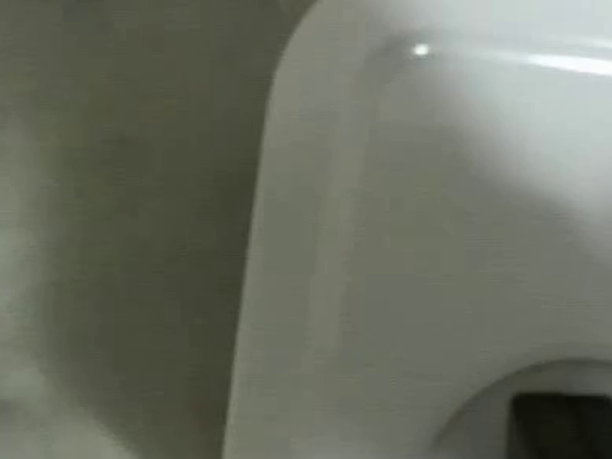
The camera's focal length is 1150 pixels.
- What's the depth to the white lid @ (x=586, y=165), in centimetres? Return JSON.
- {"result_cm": 16.2}
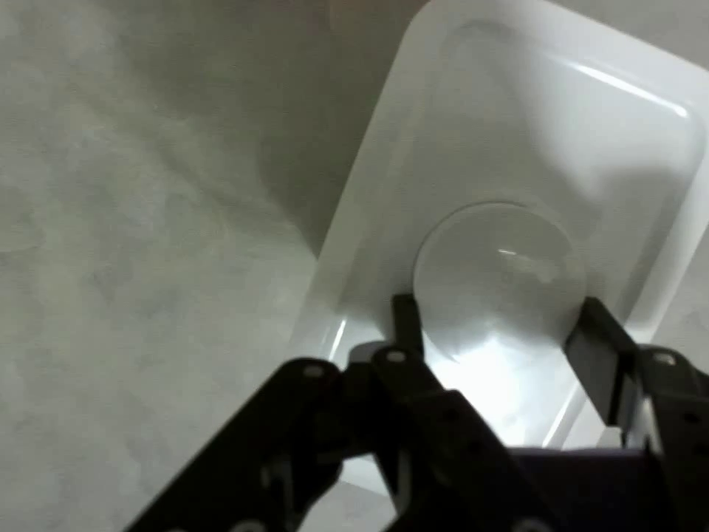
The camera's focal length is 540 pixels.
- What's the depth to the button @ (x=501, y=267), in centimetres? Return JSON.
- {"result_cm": 16.7}
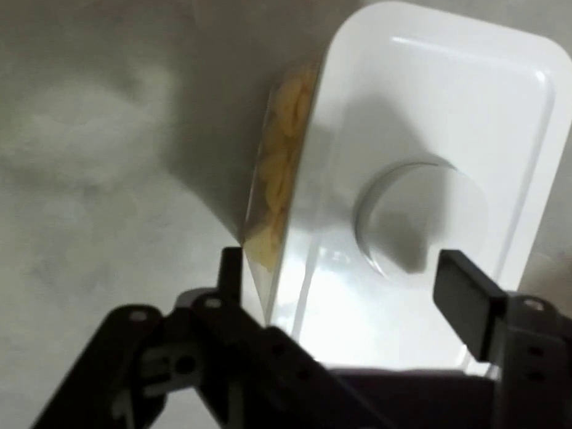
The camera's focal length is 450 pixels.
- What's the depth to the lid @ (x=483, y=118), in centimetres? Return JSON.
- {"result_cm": 18.0}
